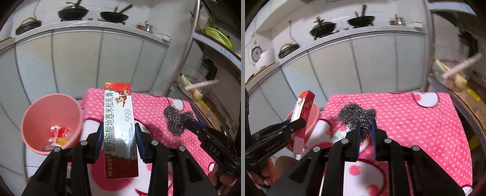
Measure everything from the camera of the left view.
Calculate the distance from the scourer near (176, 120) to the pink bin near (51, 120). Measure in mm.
434mm
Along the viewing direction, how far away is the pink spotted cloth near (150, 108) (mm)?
336mm
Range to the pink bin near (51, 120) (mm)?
313mm
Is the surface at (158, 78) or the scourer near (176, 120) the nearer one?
the scourer near (176, 120)
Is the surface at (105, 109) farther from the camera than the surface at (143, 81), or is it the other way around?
the surface at (143, 81)
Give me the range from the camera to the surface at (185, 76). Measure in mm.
463mm
